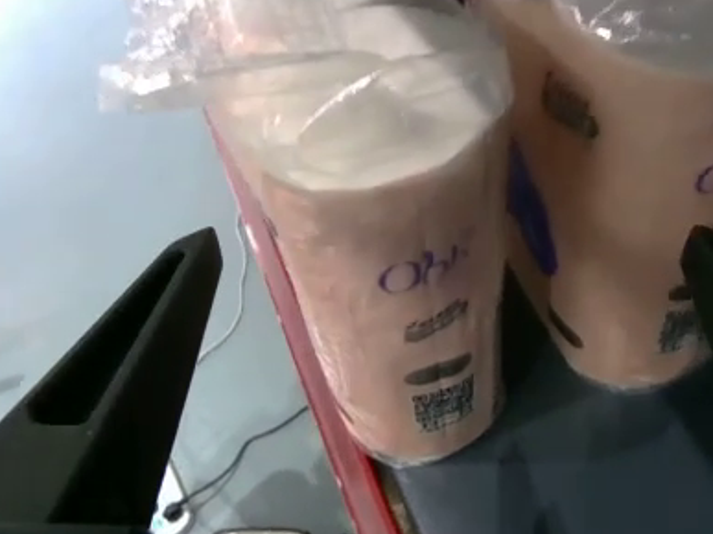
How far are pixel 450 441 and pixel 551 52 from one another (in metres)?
0.178

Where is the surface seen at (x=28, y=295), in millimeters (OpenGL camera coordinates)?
(-882, -78, -1697)

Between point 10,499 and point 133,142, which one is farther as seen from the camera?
point 133,142

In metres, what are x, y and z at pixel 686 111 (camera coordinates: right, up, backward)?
(0.089, 0.042, -0.156)

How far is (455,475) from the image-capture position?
0.283 metres

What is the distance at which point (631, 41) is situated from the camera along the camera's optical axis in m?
0.158

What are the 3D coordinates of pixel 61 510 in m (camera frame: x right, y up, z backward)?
(-0.033, -0.028, -0.071)

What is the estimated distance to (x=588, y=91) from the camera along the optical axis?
0.171 meters

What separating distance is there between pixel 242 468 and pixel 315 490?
0.179 metres

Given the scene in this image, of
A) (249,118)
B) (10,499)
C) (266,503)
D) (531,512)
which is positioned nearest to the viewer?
(10,499)

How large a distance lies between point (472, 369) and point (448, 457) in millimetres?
75

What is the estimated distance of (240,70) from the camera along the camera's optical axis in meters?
0.153

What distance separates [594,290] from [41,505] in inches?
8.38

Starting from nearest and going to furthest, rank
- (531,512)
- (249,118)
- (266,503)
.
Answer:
(249,118)
(531,512)
(266,503)

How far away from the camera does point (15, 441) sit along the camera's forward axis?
0.256 ft

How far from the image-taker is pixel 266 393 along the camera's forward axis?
140.6 cm

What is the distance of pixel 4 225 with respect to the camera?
6.134 ft

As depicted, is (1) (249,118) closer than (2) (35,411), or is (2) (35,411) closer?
(2) (35,411)

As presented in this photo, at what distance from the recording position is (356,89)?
0.496 ft

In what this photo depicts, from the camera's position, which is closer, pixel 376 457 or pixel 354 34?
pixel 354 34

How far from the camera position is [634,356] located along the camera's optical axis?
0.850 feet

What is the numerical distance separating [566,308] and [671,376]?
0.065 m

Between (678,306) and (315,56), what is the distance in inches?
6.50
